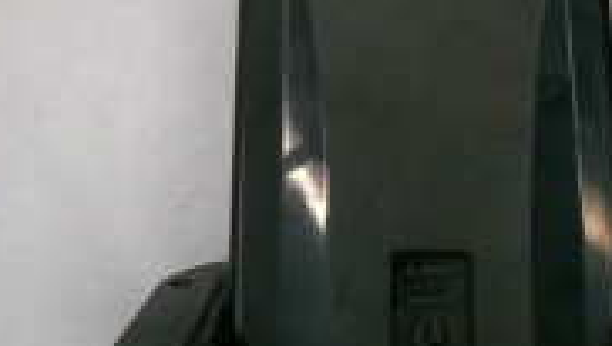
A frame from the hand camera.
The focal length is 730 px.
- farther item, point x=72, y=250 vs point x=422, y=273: Point x=72, y=250.
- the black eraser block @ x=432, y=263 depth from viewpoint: 7.9 cm.
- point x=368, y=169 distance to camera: 8.3 cm.
